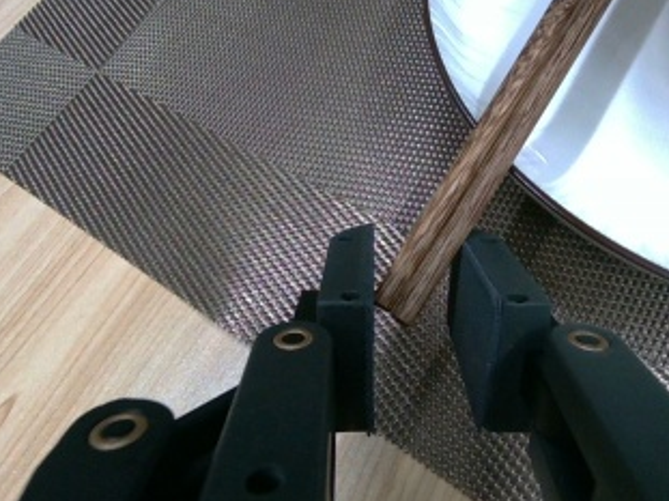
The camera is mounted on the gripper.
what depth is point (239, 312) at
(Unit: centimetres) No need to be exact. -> Around 13 cm.
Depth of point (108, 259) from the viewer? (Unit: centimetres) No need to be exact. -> Close to 15 cm.
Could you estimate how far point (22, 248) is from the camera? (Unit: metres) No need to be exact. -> Point (22, 248) sits about 0.16 m away.
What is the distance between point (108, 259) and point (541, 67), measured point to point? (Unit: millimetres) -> Roughly 133 mm in a straight line.
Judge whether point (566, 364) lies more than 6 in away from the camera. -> no
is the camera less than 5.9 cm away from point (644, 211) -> no
